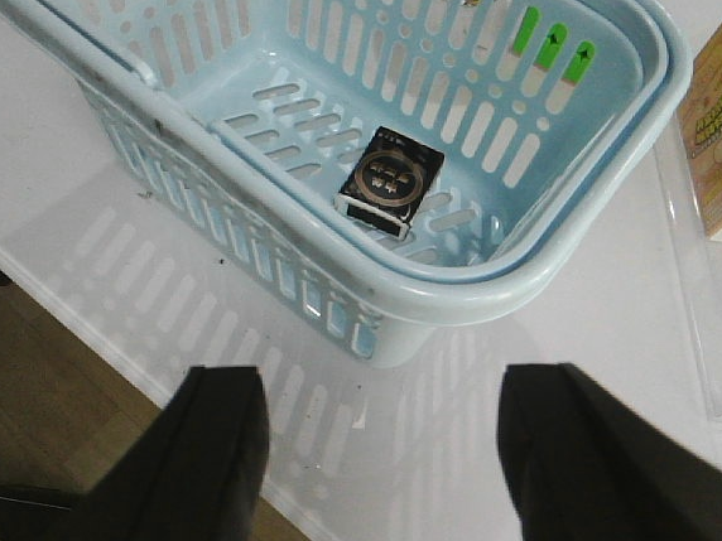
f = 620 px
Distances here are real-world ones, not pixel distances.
1. How far do you reckon point (106,201) is from point (265,52)? Reply in plain English.
~17.7 centimetres
2. Which is nearer to the camera, would you say: point (265,52) or point (106,201)? Reply in plain English.
That would be point (106,201).
3. Point (210,189) to point (463,278), how far? Reply in plain English.
16.1 centimetres or so.
